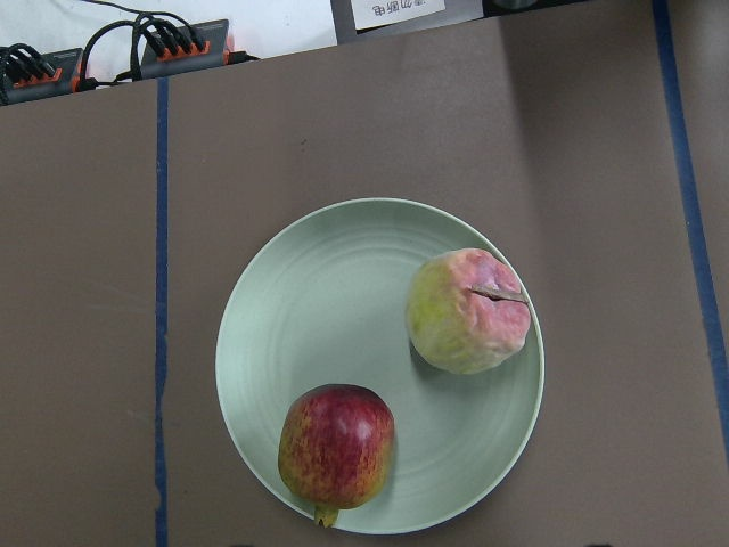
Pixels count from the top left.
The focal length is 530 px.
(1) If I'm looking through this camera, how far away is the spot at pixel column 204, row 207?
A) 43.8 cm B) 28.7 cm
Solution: A
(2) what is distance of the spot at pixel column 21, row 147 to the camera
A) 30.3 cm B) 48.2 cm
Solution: B
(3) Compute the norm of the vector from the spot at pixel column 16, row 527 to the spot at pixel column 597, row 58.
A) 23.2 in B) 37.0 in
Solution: A
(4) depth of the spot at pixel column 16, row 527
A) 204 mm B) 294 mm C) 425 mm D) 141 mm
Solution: C
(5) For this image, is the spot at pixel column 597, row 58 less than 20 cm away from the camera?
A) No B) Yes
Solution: A
